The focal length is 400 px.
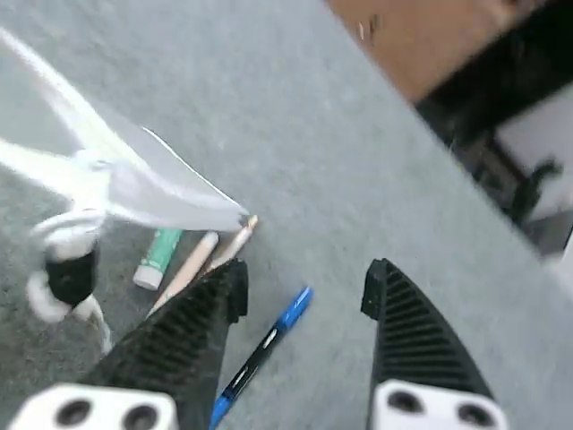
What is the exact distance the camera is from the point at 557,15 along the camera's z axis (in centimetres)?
119.9

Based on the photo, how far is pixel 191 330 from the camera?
10.0 centimetres

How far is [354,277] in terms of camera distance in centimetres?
38.9

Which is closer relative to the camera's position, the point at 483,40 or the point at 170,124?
the point at 170,124

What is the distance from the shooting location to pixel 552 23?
1.223 metres

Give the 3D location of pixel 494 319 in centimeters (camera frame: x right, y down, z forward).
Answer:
(21.5, 11.1, 43.3)

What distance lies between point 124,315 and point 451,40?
3.759 feet

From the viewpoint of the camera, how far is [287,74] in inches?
17.66

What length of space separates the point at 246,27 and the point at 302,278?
11.24 inches

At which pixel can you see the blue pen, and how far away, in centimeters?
[260, 350], 32.6 centimeters

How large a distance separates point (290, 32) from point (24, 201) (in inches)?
13.02

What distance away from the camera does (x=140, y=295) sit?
31.3cm

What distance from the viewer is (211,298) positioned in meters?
0.114

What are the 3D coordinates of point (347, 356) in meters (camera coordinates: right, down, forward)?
(0.048, 0.125, 0.359)

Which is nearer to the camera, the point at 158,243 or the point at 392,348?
the point at 392,348

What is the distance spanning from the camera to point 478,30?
3.508 ft

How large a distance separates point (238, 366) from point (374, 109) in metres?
0.324

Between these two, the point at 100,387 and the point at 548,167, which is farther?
the point at 548,167
